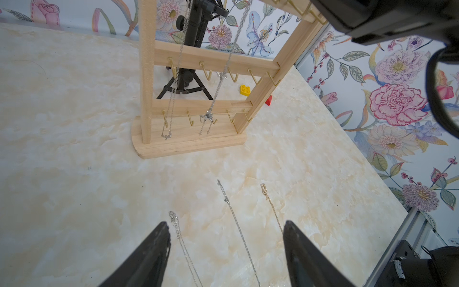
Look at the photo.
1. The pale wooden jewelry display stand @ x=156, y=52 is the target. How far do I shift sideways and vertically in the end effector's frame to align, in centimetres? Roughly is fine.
Left 8 centimetres, up 9 centimetres.
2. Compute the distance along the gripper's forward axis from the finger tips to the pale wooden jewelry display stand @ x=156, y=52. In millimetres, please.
142 millimetres.
